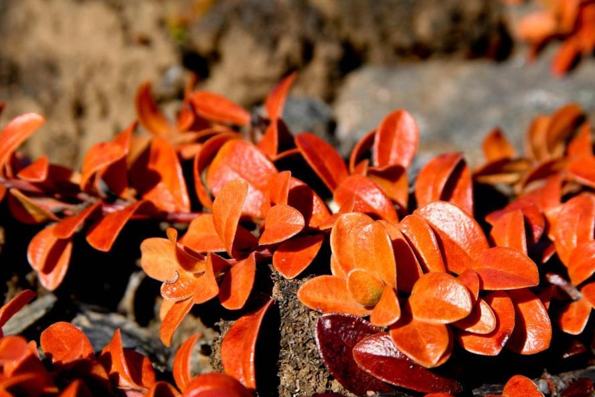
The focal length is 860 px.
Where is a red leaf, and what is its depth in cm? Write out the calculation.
Position in the image: (397, 366)
Edge pixels: (355, 345), (456, 392)
Apparent size = √((456 - 355)² + (392 - 345)²) = 111 px
Actual size ≈ 2.3 cm
Distance = focal length · actual size / apparent size = 860 · 2.3 / 111 = 17.8 cm
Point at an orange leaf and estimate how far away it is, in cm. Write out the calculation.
Position in the image: (243, 346)
Edge pixels: (235, 378), (269, 298)
Apparent size = √((269 - 235)² + (378 - 298)²) = 87 px
Actual size ≈ 1.8 cm
Distance = focal length · actual size / apparent size = 860 · 1.8 / 87 = 17.8 cm
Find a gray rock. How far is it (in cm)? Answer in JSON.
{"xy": [482, 98], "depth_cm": 31.6}
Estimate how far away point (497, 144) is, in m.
0.25
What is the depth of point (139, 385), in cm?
18.0
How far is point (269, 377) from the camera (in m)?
0.18
